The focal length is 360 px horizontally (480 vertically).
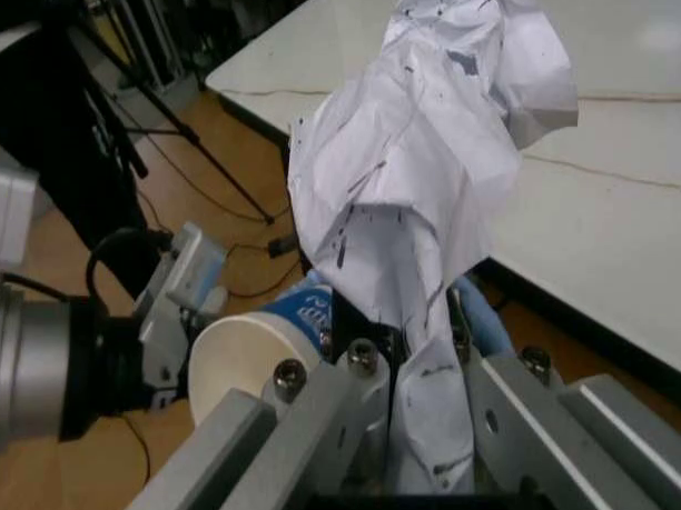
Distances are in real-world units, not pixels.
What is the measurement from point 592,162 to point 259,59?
0.555 meters

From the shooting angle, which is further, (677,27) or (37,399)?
(677,27)

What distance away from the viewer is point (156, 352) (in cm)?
24.2

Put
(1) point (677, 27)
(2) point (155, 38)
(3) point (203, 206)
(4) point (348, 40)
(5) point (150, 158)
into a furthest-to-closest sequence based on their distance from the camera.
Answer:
(2) point (155, 38), (5) point (150, 158), (3) point (203, 206), (4) point (348, 40), (1) point (677, 27)

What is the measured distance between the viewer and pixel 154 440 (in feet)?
3.717

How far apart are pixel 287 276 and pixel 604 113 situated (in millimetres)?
1208

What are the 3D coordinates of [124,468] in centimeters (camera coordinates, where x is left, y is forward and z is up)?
(66.2, 110.2, -49.0)

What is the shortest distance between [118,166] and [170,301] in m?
0.975

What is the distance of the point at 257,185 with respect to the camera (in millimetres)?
1848

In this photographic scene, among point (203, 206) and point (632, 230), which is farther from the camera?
point (203, 206)

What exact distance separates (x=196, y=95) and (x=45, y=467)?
2201mm

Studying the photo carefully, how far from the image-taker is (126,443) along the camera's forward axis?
3.757ft

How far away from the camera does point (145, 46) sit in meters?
2.901

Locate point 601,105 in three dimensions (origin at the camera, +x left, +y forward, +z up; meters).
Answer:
(-0.248, 0.339, 0.107)

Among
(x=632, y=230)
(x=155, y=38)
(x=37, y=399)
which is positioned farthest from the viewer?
(x=155, y=38)

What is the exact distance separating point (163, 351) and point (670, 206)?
1.219ft

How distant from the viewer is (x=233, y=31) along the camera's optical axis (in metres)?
2.354

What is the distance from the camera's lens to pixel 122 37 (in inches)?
120.26

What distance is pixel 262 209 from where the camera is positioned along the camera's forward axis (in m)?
1.719

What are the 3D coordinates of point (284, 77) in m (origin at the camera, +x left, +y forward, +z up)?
(0.092, 0.591, 0.218)

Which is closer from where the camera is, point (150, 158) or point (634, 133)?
point (634, 133)

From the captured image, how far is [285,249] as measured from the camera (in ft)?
4.968

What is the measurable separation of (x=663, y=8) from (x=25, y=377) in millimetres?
619
